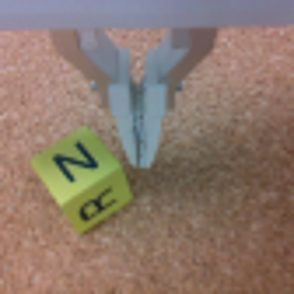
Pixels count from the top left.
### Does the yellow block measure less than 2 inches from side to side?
Yes.

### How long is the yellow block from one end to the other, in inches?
2

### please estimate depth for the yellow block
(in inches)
7

